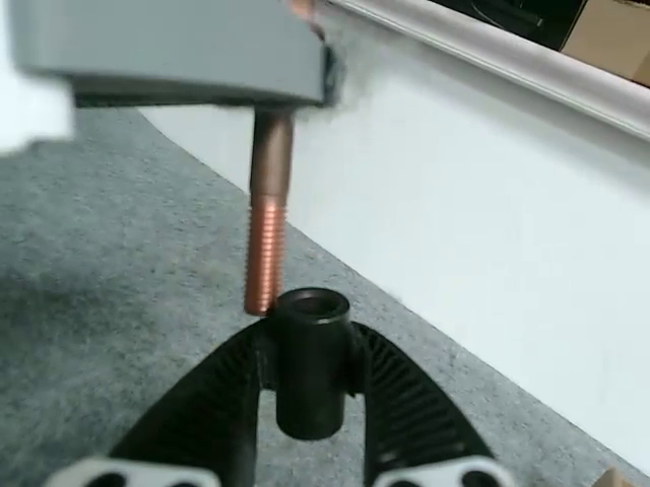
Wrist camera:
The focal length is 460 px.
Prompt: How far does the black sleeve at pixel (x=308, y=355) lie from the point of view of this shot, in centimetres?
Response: 11.0 centimetres

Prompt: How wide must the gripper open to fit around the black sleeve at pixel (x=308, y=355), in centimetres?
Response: 2.2 centimetres

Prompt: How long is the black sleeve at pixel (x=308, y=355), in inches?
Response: 1.5 inches

